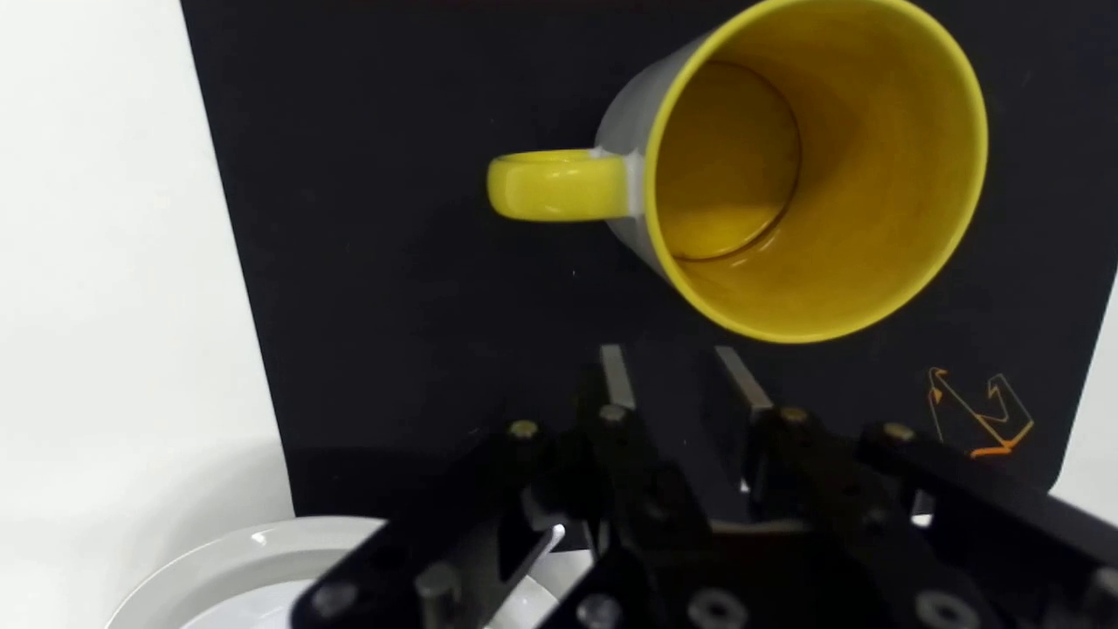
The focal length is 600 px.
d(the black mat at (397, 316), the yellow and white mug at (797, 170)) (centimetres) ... 16.8
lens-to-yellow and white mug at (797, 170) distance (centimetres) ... 22.9
